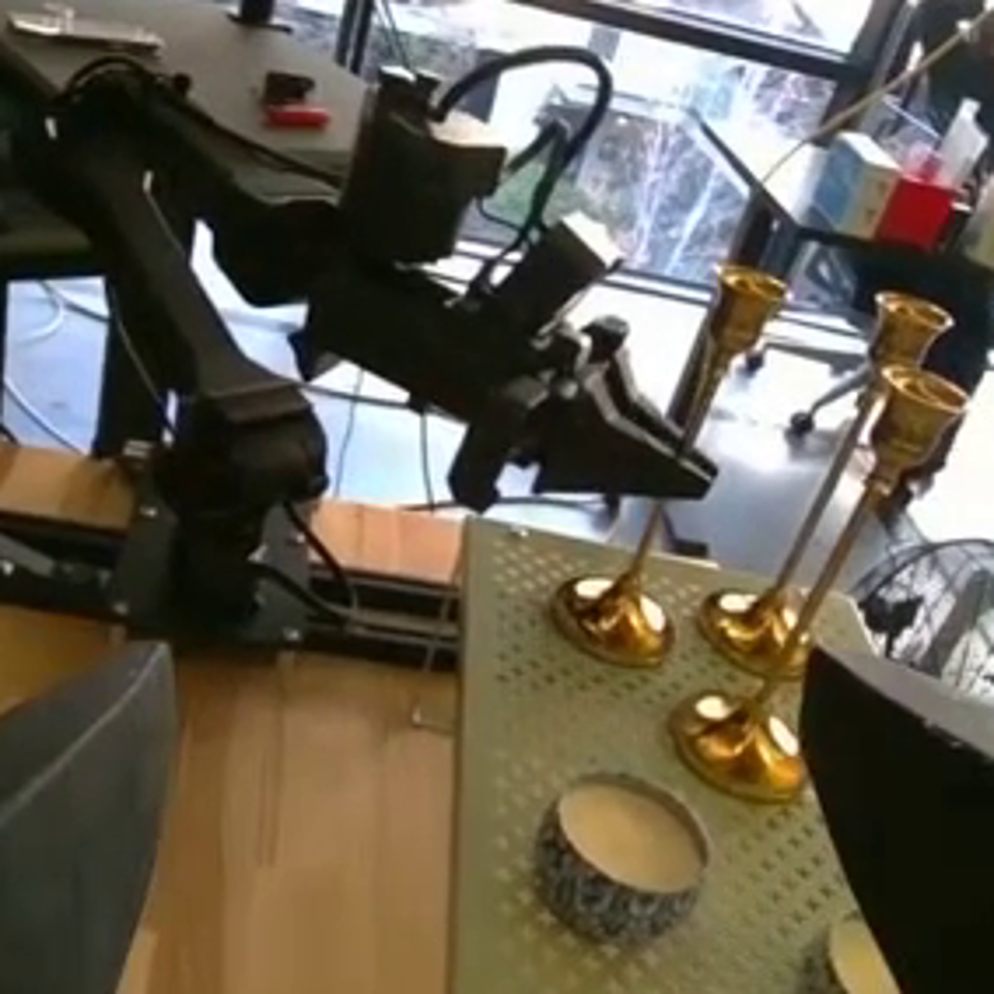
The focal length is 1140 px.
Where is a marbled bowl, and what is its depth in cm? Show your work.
Pixel: (617, 834)
Opposite edges: (537, 859), (708, 859)
Size in the image = 708 - 537 = 171 px
Physical size ≈ 6.4 cm
Depth = focal length * physical size / size in the image = 1140 * 6.4 / 171 = 42.7 cm
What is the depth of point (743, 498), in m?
2.955
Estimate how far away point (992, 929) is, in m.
0.079
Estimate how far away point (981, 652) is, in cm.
183.8
